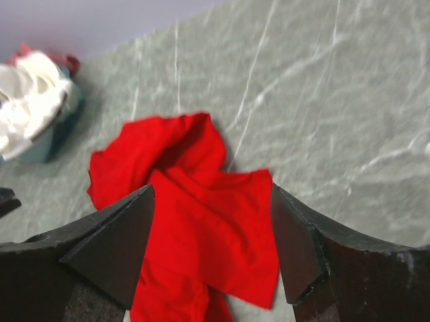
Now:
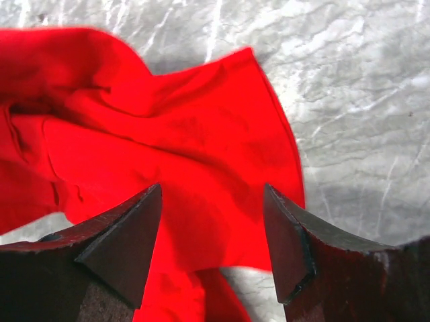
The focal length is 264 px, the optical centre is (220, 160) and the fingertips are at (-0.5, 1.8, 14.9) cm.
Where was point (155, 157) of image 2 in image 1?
[204, 210]
